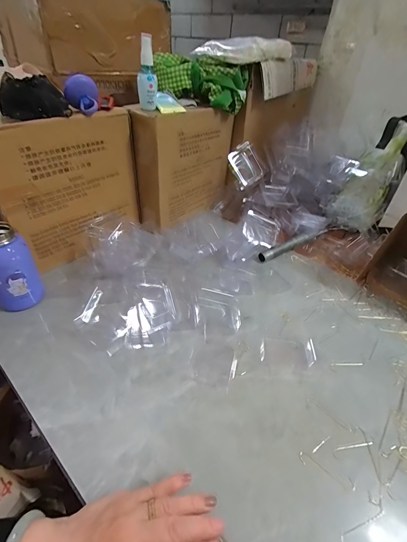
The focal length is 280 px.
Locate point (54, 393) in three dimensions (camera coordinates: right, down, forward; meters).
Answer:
(-0.202, 0.167, 0.375)

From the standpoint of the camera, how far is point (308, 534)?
279 millimetres

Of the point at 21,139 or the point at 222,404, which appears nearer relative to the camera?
the point at 222,404

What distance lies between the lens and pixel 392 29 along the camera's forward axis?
0.72 m

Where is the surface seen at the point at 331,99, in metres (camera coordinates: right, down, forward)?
(0.412, -0.552, 0.886)

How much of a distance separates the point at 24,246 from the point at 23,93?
238 mm

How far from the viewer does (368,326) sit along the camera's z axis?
0.52 metres

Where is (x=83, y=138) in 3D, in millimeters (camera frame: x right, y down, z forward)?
(-223, -246, 512)

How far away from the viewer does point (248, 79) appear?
0.65 m

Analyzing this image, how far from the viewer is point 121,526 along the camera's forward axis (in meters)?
0.25

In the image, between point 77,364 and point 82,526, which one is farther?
point 77,364

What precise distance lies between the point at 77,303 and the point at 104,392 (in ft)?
0.61

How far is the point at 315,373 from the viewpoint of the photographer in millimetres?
427

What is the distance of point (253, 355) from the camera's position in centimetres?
44.3

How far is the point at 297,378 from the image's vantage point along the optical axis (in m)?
0.42

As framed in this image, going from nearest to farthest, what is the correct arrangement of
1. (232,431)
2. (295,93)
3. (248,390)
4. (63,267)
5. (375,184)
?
(232,431) < (248,390) < (63,267) < (375,184) < (295,93)

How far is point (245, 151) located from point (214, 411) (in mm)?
632

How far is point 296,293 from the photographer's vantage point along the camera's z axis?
0.58 m

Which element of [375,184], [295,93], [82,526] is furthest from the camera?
[295,93]

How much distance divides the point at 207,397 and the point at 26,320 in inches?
13.02

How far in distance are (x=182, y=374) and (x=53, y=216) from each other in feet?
1.27

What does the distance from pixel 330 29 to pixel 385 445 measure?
3.427 feet
